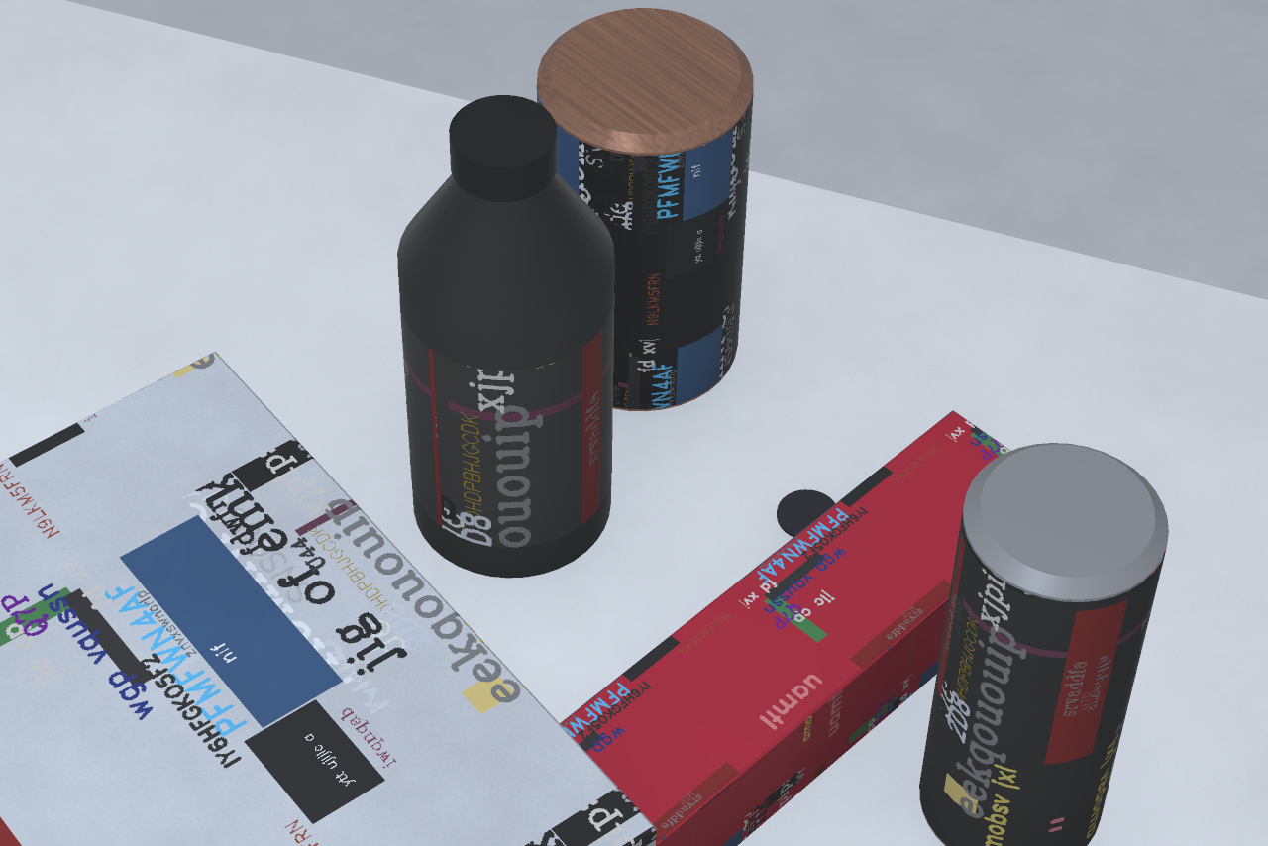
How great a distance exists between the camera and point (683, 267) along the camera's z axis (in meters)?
0.882

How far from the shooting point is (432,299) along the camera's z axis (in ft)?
2.651

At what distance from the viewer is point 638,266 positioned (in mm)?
879

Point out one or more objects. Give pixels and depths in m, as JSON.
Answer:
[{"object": "coin", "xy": [801, 509], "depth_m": 0.904}]

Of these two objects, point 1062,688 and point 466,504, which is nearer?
point 1062,688

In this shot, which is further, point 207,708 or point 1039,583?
point 207,708

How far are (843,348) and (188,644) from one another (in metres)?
0.268

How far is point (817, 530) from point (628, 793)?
0.364ft

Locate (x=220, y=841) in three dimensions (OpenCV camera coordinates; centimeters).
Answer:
(-10.9, 11.0, 74.8)

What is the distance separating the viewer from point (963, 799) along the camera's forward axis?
0.796 m

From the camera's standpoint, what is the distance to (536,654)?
0.866 metres

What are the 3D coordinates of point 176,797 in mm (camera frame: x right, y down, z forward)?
(-122, 100, 757)

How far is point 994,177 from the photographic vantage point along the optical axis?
1.954 meters

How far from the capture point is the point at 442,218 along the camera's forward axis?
2.638 ft

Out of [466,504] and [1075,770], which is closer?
[1075,770]

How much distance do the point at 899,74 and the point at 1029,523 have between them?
1.327m

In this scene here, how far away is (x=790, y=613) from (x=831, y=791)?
0.054 metres

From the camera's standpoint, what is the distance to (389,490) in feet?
2.982
